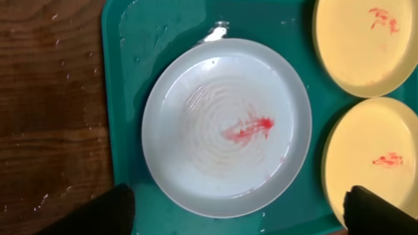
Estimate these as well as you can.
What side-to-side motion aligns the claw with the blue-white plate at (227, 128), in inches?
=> 0.6 in left or so.
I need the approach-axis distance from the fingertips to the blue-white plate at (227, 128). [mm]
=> Approximately 181 mm.
